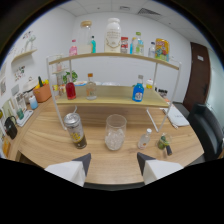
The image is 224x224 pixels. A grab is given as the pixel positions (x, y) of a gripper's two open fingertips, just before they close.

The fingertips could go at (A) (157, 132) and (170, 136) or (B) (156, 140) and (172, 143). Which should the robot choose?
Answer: B

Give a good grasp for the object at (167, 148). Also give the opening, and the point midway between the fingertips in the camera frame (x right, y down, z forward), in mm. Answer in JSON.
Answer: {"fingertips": [[156, 142], [170, 146]], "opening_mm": 76, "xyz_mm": [223, 138, 312]}

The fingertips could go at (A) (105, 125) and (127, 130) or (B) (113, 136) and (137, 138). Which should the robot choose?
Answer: A

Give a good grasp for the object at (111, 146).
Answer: [[103, 126], [128, 129]]

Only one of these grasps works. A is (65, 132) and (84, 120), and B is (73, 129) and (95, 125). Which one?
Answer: A

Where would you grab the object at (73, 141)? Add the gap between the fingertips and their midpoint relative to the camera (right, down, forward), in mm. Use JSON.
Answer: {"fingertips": [[63, 127], [83, 121]], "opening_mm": 74, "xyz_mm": [-125, 39, 264]}

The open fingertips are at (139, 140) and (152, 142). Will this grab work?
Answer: No

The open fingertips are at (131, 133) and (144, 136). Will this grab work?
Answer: No

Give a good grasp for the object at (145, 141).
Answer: [[138, 134], [154, 138]]

